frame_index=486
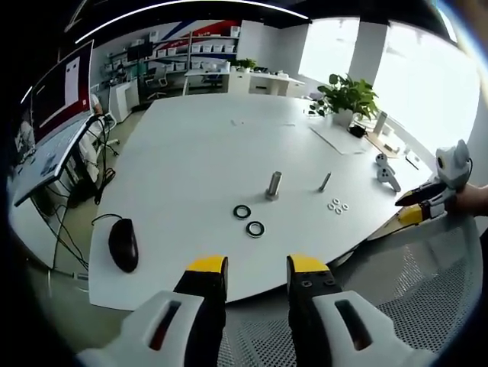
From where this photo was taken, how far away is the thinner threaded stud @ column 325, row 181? 38.7 cm
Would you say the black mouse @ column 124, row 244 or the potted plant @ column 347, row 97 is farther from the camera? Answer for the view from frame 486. the potted plant
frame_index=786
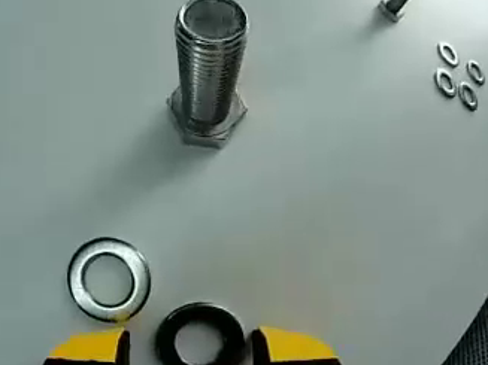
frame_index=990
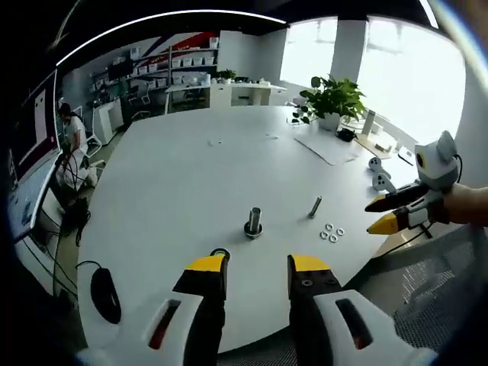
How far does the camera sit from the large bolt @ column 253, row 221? 27.9 cm
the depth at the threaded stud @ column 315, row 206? 33.4 cm
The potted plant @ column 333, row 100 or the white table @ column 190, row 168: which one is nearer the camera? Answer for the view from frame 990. the white table
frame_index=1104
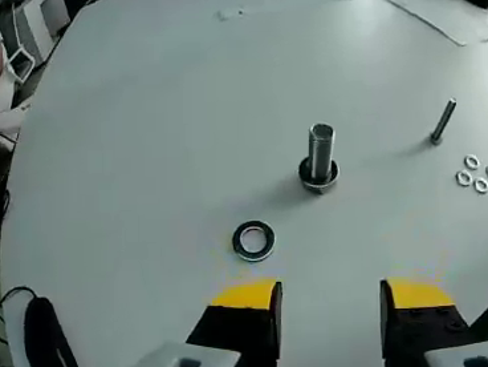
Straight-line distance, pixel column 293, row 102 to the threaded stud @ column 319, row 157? 12.9 cm
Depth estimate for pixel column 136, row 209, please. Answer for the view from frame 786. 12.7 cm
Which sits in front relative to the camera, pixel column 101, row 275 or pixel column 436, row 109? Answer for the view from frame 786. pixel column 101, row 275
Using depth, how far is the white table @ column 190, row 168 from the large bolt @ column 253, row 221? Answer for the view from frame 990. 28.6 cm
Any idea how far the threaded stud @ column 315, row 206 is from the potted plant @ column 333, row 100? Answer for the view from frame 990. 73.7 cm
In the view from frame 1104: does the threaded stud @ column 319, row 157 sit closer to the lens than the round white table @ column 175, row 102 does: yes
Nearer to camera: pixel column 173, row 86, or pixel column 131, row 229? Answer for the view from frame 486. pixel column 131, row 229
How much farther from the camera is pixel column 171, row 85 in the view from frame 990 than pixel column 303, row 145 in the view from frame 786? 354.2 cm
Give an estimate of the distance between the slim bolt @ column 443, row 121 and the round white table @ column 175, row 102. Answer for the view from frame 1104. 32.3 cm
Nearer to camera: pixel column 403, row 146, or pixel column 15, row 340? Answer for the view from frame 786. pixel column 15, row 340
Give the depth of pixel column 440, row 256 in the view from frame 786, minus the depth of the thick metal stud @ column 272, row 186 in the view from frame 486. -19.6 cm
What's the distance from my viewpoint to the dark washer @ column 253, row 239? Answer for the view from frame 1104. 23.7 cm
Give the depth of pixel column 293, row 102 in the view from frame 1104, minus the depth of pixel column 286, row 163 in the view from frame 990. -20.7 cm
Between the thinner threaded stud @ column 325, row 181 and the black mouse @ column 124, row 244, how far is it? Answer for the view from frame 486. 46.7 cm
